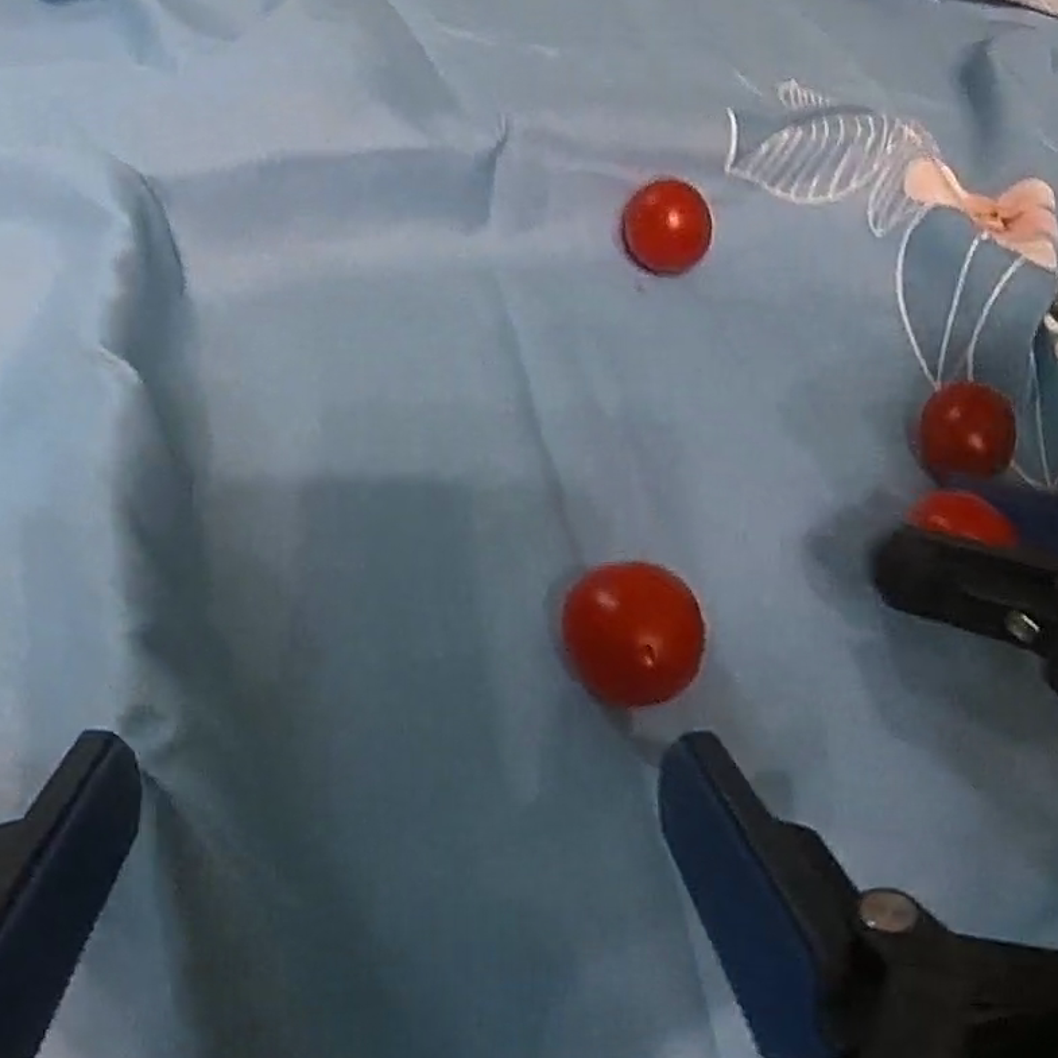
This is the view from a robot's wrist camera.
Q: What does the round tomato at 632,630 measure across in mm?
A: 29 mm
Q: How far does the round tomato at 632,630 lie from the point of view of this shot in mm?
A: 152 mm
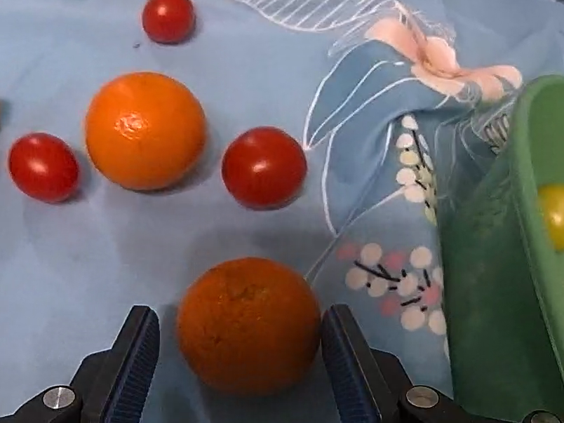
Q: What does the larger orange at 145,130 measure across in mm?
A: 45 mm
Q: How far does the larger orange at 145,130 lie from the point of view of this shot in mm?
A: 142 mm
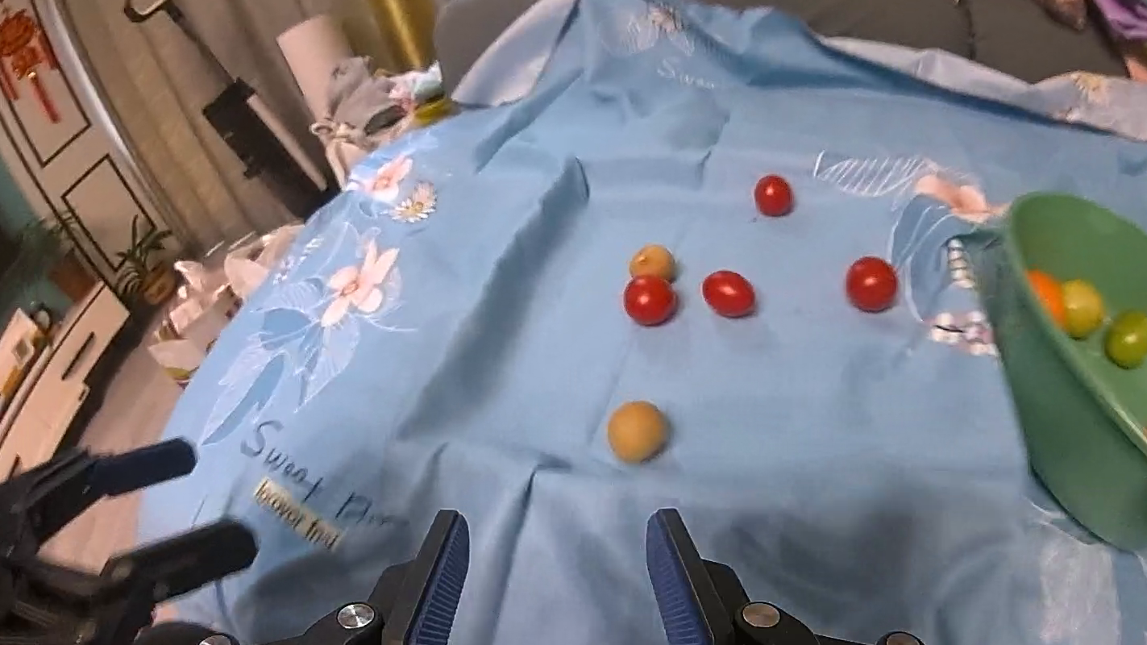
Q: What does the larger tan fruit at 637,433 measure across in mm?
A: 27 mm
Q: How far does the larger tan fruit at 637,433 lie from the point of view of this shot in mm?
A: 210 mm
